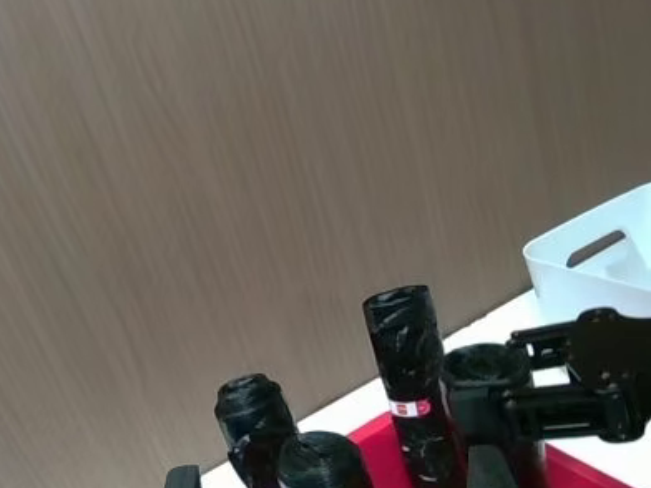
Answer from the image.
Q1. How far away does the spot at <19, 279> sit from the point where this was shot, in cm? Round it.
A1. Around 49 centimeters

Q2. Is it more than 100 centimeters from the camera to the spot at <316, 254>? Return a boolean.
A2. False

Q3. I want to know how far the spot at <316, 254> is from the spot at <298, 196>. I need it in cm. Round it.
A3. Around 6 centimeters

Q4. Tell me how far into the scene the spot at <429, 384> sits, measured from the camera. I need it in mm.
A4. Around 429 millimeters

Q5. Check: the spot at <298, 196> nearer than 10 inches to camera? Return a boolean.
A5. False

